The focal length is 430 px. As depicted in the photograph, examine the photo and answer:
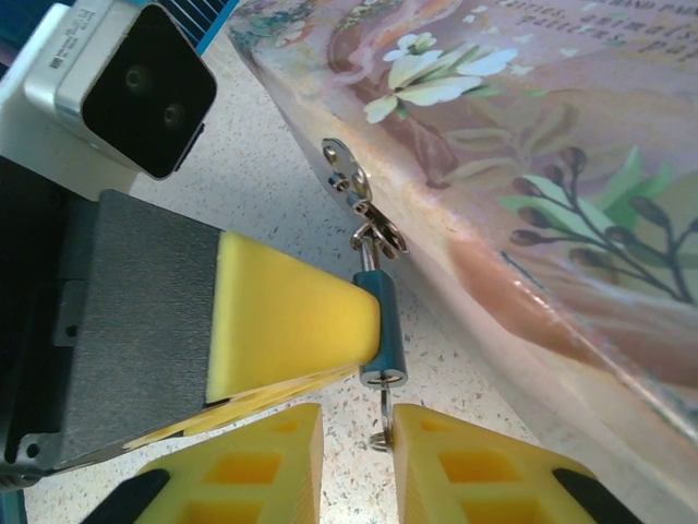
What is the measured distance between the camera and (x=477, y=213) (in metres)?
0.061

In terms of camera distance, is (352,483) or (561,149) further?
(352,483)

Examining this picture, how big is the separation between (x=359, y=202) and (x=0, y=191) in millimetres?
78

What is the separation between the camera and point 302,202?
306mm

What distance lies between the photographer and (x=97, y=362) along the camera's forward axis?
8.5 centimetres

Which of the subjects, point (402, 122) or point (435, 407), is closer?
point (402, 122)

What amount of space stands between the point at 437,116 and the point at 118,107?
0.097 meters

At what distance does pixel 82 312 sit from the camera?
89mm

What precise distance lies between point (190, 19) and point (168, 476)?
0.751m

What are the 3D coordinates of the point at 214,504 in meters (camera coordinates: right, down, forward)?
(-0.019, 0.033, 0.059)

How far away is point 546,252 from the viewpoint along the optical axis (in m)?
0.053

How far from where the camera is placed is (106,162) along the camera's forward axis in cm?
14.4

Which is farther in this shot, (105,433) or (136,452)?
(136,452)

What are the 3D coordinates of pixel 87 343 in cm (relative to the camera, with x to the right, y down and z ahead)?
(-5.4, 1.6, 8.7)

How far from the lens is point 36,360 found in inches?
3.80

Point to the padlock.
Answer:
(386, 321)

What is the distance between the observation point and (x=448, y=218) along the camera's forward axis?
6.3 centimetres

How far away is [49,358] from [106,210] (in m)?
0.038

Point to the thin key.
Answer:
[383,416]
